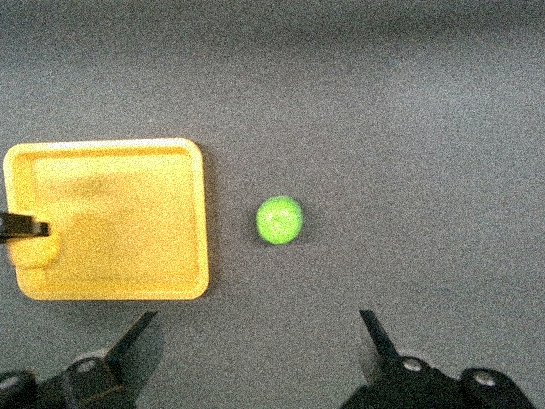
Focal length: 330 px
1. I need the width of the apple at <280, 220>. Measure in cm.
7.1 centimeters.
